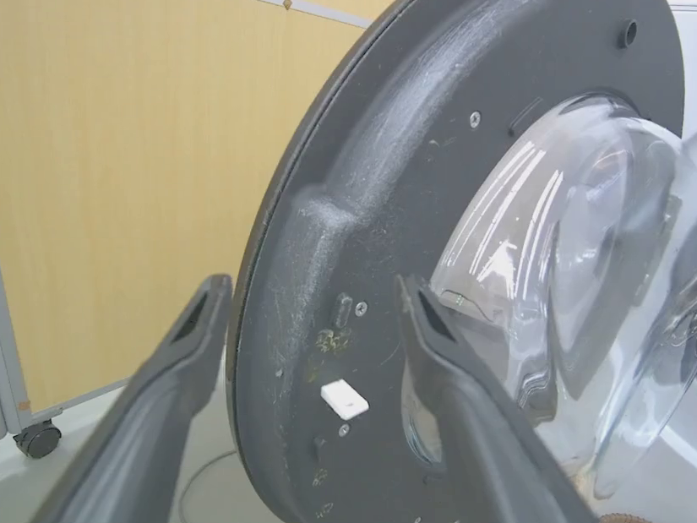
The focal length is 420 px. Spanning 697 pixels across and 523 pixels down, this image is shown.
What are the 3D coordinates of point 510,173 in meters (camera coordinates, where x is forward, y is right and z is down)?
(0.238, 0.091, -0.049)

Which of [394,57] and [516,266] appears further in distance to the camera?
[516,266]

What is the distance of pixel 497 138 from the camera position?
0.743 ft

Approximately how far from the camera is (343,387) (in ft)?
0.690

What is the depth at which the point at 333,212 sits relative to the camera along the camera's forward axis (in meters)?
0.188

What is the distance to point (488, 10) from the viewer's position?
0.676 feet

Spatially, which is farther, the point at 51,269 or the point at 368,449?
the point at 51,269

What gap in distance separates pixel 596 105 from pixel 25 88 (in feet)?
2.100

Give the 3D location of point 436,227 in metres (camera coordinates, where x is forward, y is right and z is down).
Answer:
(0.220, 0.046, -0.017)

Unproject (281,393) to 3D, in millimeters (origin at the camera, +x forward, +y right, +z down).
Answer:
(194, -32, 62)

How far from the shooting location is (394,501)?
285mm

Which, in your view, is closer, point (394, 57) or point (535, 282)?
point (394, 57)

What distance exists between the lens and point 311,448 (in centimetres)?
21.5

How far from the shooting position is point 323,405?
0.211m

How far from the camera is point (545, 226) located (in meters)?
0.237

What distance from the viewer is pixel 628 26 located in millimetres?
260

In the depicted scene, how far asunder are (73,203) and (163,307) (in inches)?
10.45

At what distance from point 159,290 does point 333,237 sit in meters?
0.685

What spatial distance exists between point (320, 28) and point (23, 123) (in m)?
0.594

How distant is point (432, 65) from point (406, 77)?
0.045ft

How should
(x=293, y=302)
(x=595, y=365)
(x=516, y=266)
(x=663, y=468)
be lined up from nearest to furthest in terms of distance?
(x=293, y=302) → (x=516, y=266) → (x=595, y=365) → (x=663, y=468)

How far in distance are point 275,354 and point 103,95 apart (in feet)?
1.924

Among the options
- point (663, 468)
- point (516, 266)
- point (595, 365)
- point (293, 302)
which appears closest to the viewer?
point (293, 302)
